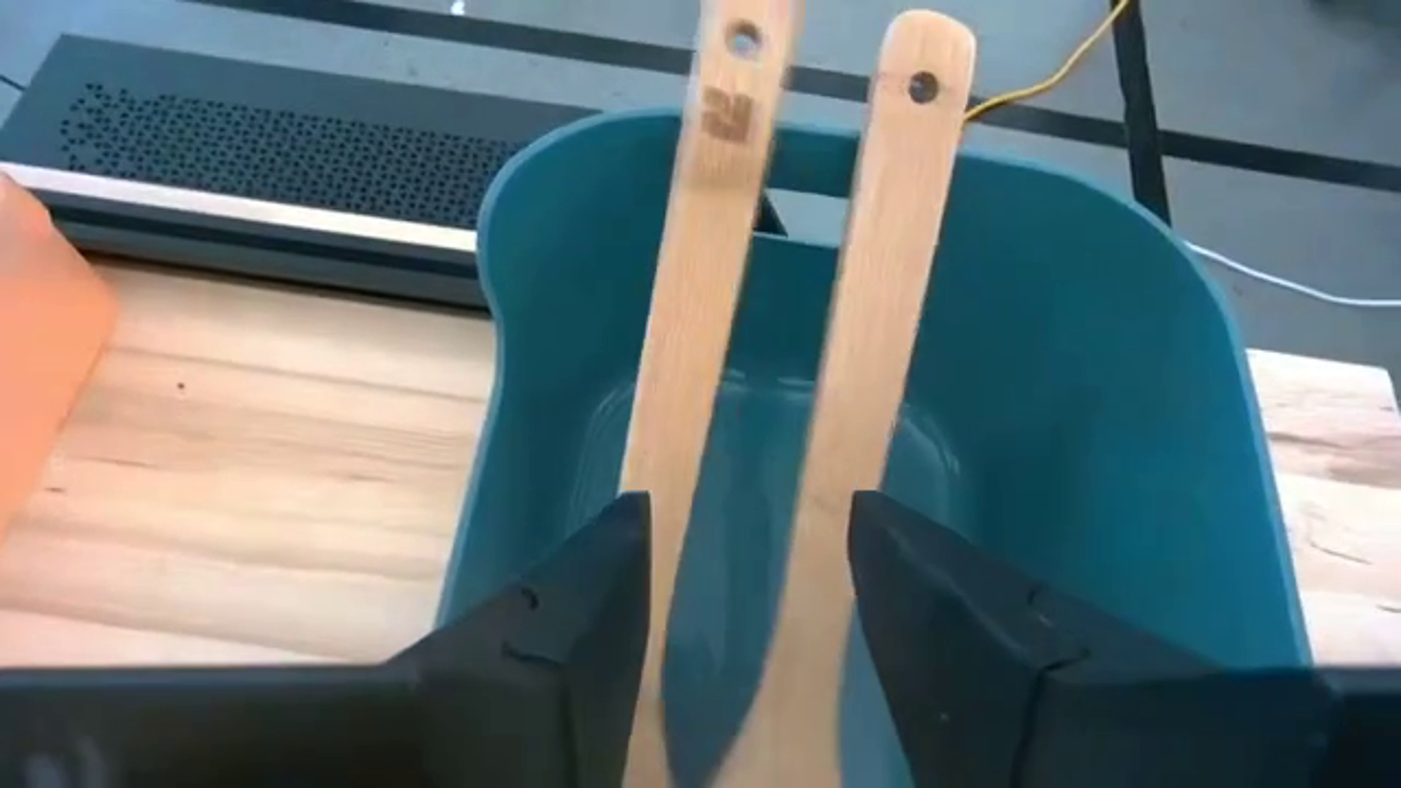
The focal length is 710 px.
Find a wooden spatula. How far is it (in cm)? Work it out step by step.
Position in the image: (747, 36)
Edges: (637, 379), (715, 392)
Apparent span = √((715 − 637)² + (392 − 379)²) = 79 px
Physical span ≈ 1.6 cm
Depth = focal length × physical span ÷ apparent span = 710 × 1.6 ÷ 79 = 14.4 cm
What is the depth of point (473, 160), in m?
0.52
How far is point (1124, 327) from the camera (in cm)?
18.9
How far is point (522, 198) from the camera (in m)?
0.18
